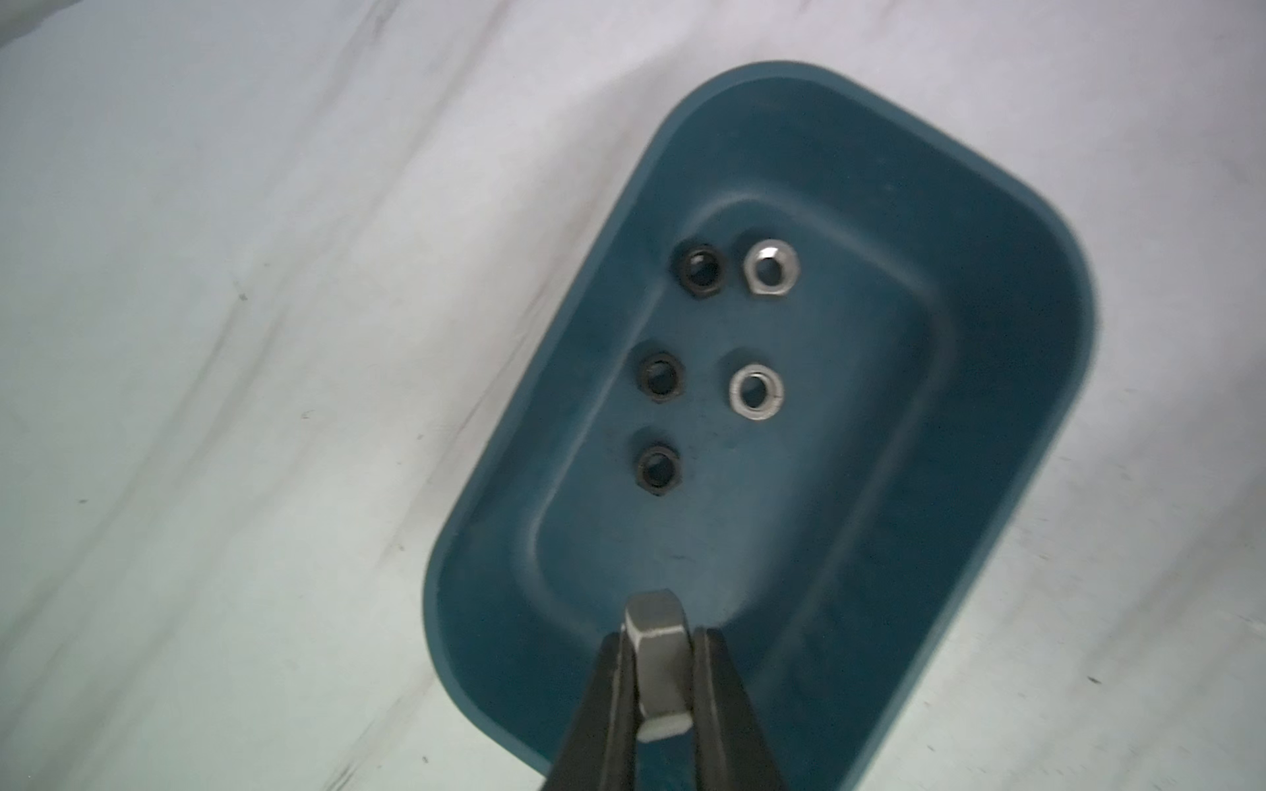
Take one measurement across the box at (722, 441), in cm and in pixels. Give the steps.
True size ≈ 16.4 cm
Edge pixels: (541, 343), (974, 579)
Apparent size = √((974 - 541)² + (579 - 343)²) = 493 px
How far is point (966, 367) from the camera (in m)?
0.19
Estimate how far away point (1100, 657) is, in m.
0.21
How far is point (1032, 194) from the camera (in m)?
0.14
